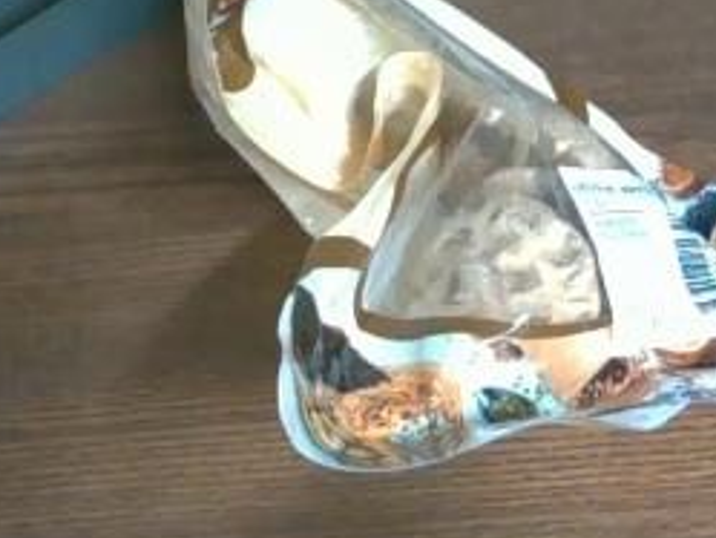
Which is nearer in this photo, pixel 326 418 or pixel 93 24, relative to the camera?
pixel 326 418

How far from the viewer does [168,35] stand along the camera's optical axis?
11.90 inches

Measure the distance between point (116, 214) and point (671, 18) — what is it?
6.84 inches

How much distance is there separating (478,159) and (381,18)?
0.177 feet

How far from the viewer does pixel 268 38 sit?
0.224 meters

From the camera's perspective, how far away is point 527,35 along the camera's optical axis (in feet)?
0.919

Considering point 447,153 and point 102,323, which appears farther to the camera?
point 102,323

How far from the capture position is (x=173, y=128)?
0.914 feet

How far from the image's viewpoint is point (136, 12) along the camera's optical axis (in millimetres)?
299

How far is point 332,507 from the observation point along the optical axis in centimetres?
20.9

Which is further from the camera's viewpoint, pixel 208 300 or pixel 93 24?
pixel 93 24

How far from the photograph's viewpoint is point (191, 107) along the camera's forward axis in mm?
283

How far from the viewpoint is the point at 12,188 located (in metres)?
0.274

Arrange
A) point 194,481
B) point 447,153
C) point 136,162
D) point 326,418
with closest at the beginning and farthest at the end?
1. point 326,418
2. point 447,153
3. point 194,481
4. point 136,162

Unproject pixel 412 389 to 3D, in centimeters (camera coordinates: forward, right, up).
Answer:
(15.7, 0.9, -2.0)

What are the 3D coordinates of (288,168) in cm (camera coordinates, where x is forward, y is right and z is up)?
(20.8, -1.5, 2.3)

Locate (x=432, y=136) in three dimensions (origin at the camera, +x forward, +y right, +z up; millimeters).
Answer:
(194, 16, 28)

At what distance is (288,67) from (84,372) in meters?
0.091

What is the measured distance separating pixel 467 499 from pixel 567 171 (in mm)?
74

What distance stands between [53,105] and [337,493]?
0.515 ft

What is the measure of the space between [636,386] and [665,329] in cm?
1.9

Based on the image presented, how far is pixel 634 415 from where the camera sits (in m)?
0.171

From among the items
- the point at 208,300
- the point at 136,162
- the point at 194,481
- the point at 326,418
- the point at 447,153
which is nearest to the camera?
the point at 326,418
